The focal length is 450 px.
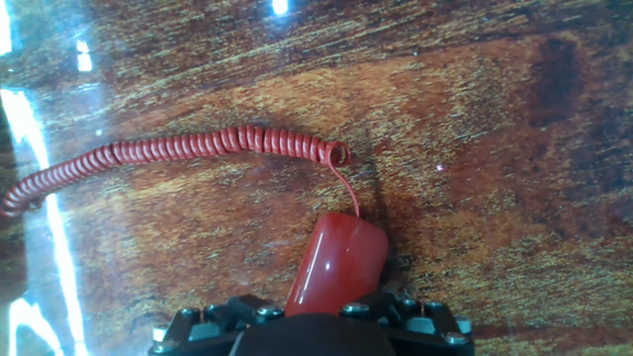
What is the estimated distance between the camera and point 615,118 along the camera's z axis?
263mm

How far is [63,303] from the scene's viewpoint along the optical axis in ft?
1.022

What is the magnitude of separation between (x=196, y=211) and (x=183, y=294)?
5.7 cm

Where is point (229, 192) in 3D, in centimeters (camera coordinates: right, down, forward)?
(-5.9, 1.2, 29.3)

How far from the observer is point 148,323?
0.998 ft

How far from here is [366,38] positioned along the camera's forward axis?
0.912 ft

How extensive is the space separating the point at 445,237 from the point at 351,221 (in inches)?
2.42

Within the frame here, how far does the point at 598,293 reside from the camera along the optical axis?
0.881 feet

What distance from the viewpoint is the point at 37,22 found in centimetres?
30.4

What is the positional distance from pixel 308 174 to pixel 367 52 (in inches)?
3.34

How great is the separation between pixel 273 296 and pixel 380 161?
0.112 meters

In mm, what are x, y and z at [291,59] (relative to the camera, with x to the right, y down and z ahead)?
(-18, -73, 284)

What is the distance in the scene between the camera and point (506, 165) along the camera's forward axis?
0.890 feet

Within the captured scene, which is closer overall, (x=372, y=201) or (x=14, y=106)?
(x=372, y=201)

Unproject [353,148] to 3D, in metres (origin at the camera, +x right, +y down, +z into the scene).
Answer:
(0.021, -0.016, 0.282)

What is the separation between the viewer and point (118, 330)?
307 millimetres

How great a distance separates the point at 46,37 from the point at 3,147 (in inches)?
3.26

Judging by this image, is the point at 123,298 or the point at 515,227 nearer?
the point at 515,227

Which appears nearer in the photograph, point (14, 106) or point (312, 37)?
point (312, 37)

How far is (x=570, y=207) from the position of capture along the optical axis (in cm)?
26.8

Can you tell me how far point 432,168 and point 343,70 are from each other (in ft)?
0.271
